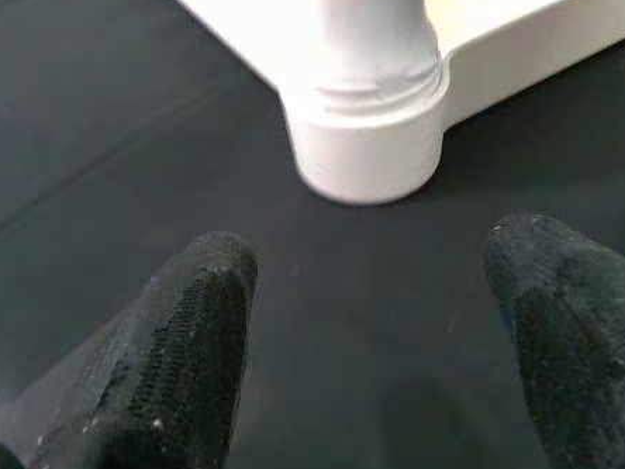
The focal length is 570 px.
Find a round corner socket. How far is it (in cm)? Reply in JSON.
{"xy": [354, 158], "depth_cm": 18.1}
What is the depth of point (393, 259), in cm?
17.8
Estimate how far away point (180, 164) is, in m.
0.22
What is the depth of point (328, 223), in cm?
19.1
